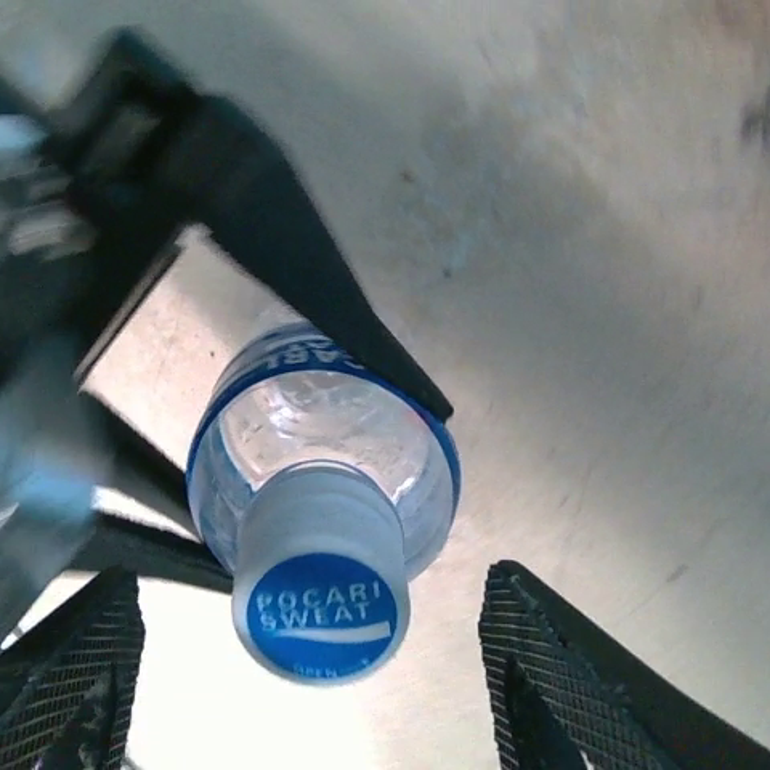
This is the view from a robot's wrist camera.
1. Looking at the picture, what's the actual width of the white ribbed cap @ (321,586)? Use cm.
Probably around 2.9 centimetres.
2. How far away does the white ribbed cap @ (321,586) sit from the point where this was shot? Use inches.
About 4.1 inches.
